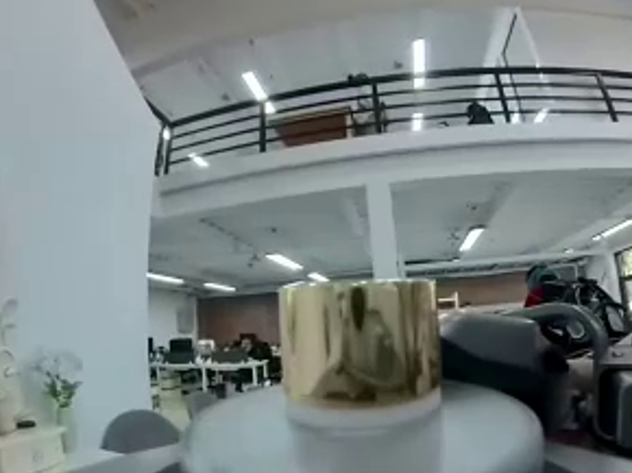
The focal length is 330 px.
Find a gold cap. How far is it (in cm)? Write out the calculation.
Position in the image: (358, 347)
Opposite edges: (357, 281), (363, 408)
Size in pixels = sqrt((363 - 357)**2 + (408 - 281)**2) = 127 px
Actual size ~ 2.7 cm
Distance from the camera = focal length * actual size / size in pixels = 330 * 2.7 / 127 = 7.0 cm
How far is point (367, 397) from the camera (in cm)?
6.8
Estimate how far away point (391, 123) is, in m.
3.458
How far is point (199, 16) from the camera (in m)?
3.482
